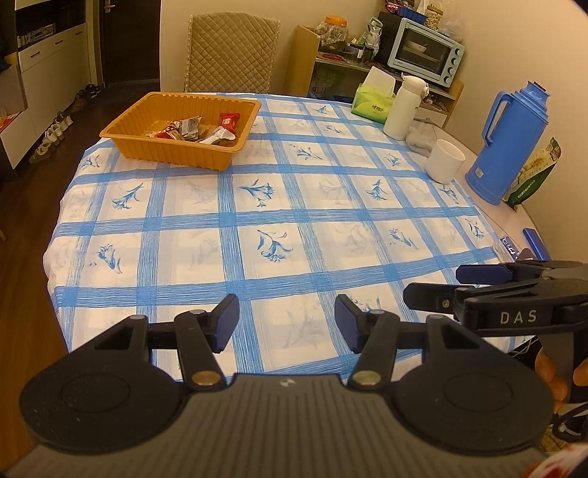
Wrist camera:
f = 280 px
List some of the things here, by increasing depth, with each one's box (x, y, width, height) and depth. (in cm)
red snack packet: [219, 113, 21, 21], 52.4 cm
orange plastic basket: [100, 92, 161, 79], 53.2 cm
white mug: [424, 139, 42, 45], 53.5 cm
white thermos: [383, 76, 44, 65], 63.0 cm
green snack bag: [351, 83, 44, 41], 70.7 cm
beige quilted chair: [184, 12, 96, 81], 107.2 cm
plastic jar: [316, 16, 32, 36], 107.7 cm
shoe: [71, 90, 17, 23], 191.4 cm
shoe: [84, 83, 16, 16], 208.0 cm

